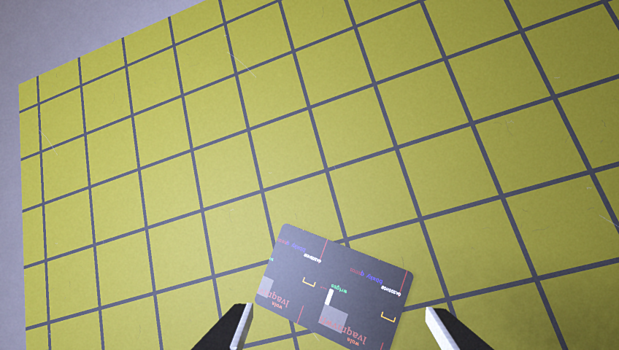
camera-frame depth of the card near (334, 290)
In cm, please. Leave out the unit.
21.3
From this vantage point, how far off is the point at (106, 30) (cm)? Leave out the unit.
116.9
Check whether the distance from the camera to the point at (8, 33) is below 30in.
No
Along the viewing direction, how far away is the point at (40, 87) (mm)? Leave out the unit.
315
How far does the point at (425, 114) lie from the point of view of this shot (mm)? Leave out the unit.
221
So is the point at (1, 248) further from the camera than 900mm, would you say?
Yes
